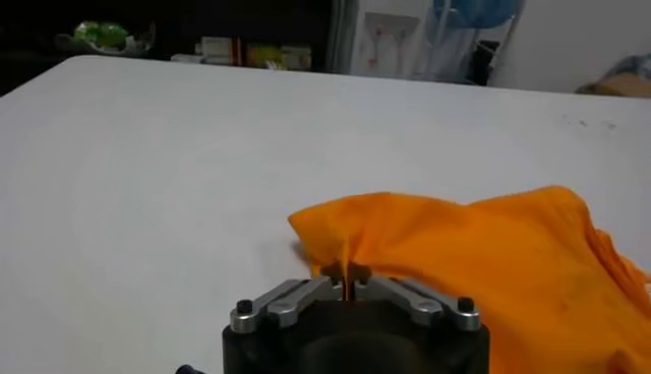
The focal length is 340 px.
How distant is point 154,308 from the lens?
0.714 ft

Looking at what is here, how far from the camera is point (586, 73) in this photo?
2.022m

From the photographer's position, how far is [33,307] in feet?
0.688

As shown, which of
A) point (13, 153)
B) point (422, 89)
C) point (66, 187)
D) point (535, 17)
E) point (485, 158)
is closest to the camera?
point (66, 187)

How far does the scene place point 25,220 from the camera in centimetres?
26.6

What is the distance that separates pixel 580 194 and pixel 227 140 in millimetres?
415

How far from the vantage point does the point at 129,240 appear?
260 mm

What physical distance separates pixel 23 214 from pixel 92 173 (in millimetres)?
66

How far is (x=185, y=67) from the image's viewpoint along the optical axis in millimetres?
570

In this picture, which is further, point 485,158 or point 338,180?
point 485,158

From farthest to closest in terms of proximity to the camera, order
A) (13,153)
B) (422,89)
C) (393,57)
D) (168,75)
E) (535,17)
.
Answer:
1. (535,17)
2. (393,57)
3. (422,89)
4. (168,75)
5. (13,153)

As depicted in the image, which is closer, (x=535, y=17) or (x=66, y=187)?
(x=66, y=187)

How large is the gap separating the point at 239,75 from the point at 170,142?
235 mm

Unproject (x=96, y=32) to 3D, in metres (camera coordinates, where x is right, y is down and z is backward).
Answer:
(-0.943, -0.659, -1.365)

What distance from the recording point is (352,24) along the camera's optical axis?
4.599 feet

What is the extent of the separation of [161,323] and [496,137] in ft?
1.556

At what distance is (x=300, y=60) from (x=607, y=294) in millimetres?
1599

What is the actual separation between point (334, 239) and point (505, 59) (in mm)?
2094

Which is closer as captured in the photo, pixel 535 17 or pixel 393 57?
pixel 393 57

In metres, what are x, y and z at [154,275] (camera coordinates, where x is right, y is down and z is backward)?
(-0.122, 0.059, -0.237)

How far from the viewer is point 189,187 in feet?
1.050

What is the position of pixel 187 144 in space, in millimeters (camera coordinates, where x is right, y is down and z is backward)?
(-156, -54, -378)

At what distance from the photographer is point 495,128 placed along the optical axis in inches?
19.94
